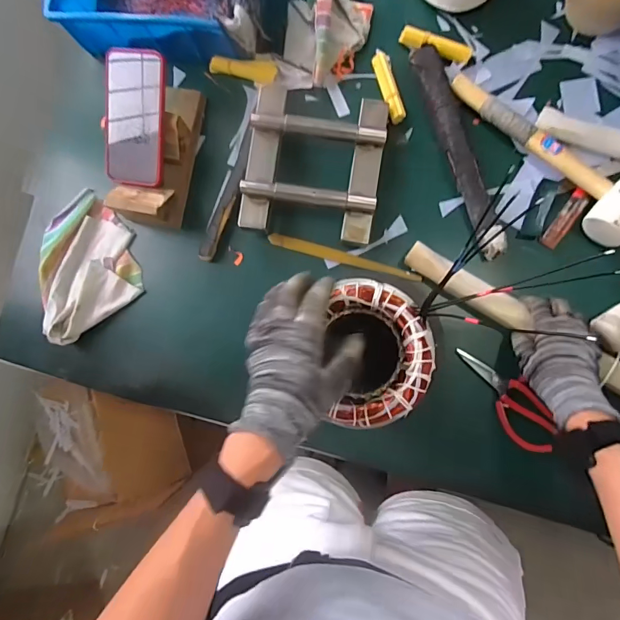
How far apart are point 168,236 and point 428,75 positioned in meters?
0.42

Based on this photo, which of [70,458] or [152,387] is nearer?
[152,387]

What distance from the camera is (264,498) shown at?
1.061 feet

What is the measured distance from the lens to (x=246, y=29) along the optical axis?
1.794 ft

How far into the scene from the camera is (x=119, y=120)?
1.870 feet

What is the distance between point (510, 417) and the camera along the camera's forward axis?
51.8 cm

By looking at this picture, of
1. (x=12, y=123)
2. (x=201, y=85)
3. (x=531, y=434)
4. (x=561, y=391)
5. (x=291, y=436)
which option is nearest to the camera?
(x=291, y=436)

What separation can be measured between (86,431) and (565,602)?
1.39m

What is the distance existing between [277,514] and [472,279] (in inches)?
14.53

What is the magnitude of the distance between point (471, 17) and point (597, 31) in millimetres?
161

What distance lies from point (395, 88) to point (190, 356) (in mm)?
468

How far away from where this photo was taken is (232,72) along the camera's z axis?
24.07 inches

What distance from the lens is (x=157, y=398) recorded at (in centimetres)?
61.3

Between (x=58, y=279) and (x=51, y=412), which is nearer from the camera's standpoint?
(x=58, y=279)

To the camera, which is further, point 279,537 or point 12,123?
point 12,123

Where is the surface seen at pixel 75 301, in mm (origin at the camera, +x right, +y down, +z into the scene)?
(-332, -12, 592)

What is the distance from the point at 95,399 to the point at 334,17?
0.90 metres

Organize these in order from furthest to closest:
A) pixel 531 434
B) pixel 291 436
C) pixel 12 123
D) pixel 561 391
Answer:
1. pixel 12 123
2. pixel 531 434
3. pixel 561 391
4. pixel 291 436

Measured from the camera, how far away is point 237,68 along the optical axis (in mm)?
610

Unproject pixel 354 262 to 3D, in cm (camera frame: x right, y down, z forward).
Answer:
(6.1, -6.5, 57.6)

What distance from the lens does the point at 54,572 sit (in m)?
1.25

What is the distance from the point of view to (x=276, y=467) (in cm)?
31.4

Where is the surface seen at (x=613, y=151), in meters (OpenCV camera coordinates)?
(0.377, -0.197, 0.519)
